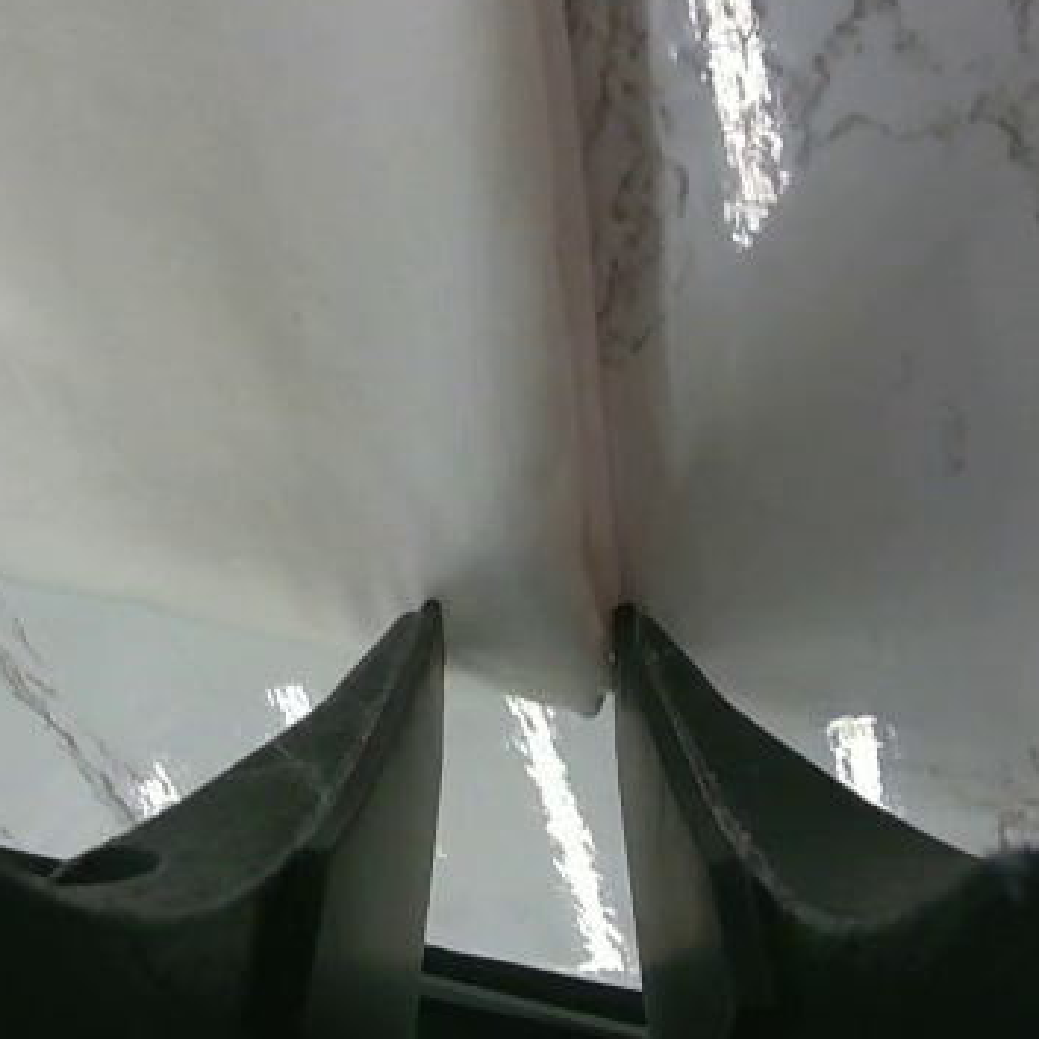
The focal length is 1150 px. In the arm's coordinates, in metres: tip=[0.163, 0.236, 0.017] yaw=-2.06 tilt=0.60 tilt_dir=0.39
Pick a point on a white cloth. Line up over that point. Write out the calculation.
White cloth: pixel (92, 154)
Spot straight below the gripper: (527, 640)
Error right in the image ≈ -0.063 m
Error up in the image ≈ 0.056 m
Image right, in the arm's axes = (cos(yaw), sin(yaw)) = (cos(-2.06), sin(-2.06)) = (-0.470, -0.883)
Image up, in the arm's axes = (-sin(yaw), cos(yaw)) = (0.883, -0.470)
Move = error right × image right + error up × image up = -0.063 × (-0.470, -0.883) + 0.056 × (0.883, -0.470) = (0.079, 0.029) m
New position = tip + move = (0.163, 0.236) + (0.079, 0.029) = (0.242, 0.265) m
Length of the move = √(0.079² + 0.029²) = 0.084 m
Lined up already (within 0.02 m)? 0.084 ≥ 0.02, so no
